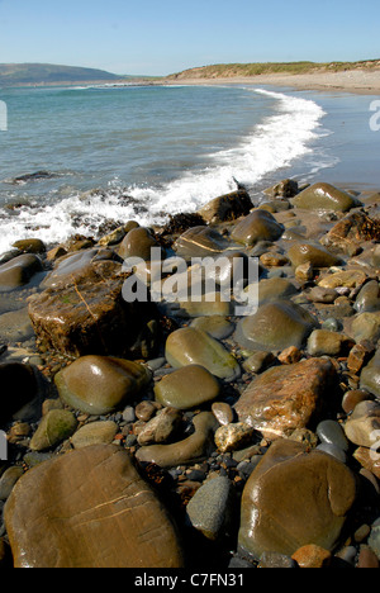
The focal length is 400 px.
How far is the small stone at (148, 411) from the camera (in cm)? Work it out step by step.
Edges: (134, 408), (159, 408)
True span ≈ 19.7 cm
Span in the image = 159 - 134 = 25 px
Distance = focal length * true span / span in the image = 400 * 19.7 / 25 = 315.2 cm
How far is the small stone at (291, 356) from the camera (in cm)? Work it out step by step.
Edges: (277, 355), (301, 355)
True span ≈ 21.9 cm
Span in the image = 301 - 277 = 24 px
Distance = focal length * true span / span in the image = 400 * 21.9 / 24 = 365.0 cm
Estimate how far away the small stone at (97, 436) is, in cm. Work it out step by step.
Edges: (71, 437), (118, 429)
True span ≈ 35.5 cm
Span in the image = sqrt((118 - 71)^2 + (437 - 429)^2) = 48 px
Distance = focal length * true span / span in the image = 400 * 35.5 / 48 = 295.8 cm
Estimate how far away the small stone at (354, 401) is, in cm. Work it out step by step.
Edges: (343, 411), (367, 393)
True span ≈ 23.2 cm
Span in the image = sqrt((367 - 343)^2 + (411 - 393)^2) = 30 px
Distance = focal length * true span / span in the image = 400 * 23.2 / 30 = 309.3 cm
